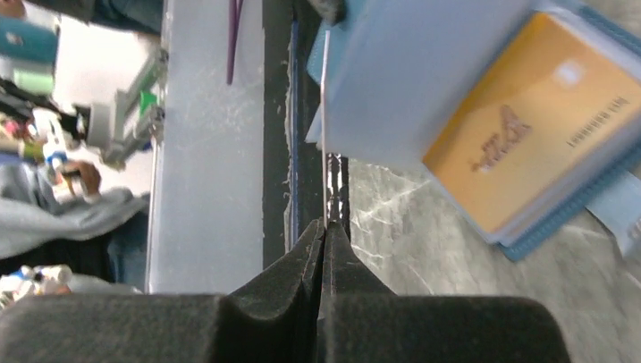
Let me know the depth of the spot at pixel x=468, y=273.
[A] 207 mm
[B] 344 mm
A
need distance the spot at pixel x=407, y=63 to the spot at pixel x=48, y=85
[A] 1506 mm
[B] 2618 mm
B
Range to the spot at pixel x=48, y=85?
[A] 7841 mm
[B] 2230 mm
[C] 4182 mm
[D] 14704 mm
B
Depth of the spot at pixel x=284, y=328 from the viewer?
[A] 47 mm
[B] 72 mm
A
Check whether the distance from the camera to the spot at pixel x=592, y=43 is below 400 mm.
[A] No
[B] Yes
B
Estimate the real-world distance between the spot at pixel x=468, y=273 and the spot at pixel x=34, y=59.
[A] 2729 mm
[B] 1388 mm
A
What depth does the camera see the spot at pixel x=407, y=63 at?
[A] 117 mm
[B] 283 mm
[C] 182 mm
C
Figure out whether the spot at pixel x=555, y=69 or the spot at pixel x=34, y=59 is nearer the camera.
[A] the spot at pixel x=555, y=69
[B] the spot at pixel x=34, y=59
A
